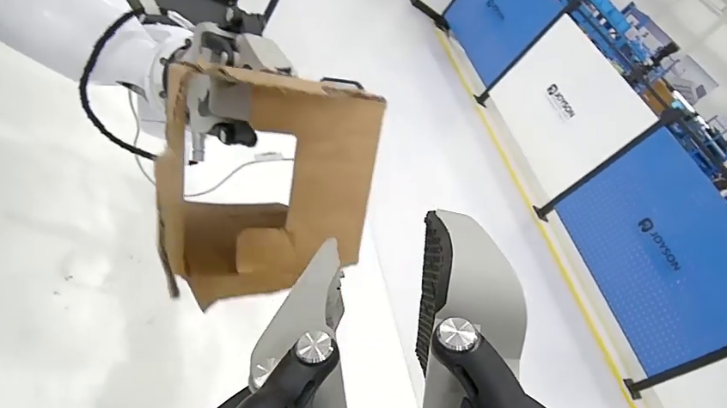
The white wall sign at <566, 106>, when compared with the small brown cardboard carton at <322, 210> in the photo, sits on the right.
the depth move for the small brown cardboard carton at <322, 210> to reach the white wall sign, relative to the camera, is farther
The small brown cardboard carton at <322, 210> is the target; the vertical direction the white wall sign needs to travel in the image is down.
